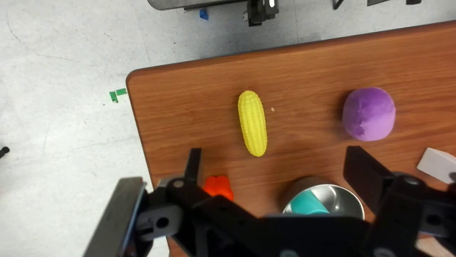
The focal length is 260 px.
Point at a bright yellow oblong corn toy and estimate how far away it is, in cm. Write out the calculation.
Position in the image: (250, 110)
Edges: (247, 90), (258, 156)
Apparent span = √((258 - 247)² + (156 - 90)²) = 67 px
True span ≈ 9.3 cm
Distance from the camera = focal length · true span / apparent span = 260 · 9.3 / 67 = 36.1 cm
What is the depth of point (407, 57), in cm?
36.0
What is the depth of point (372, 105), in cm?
31.8
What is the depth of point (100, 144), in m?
1.168
